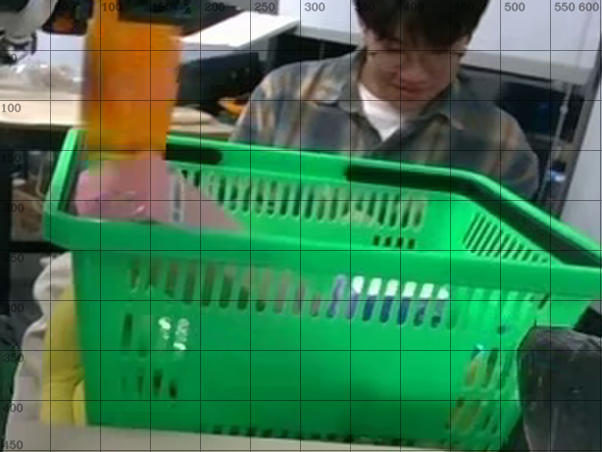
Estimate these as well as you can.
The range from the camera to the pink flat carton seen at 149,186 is 51.3 cm.
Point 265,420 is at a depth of 55.7 cm.
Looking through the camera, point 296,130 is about 126.0 cm away.
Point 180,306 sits 52.3 cm from the camera.
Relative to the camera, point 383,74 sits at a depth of 114.8 cm.
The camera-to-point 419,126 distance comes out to 120.0 cm.
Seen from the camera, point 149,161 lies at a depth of 52.2 cm.
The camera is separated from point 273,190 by 78.4 cm.
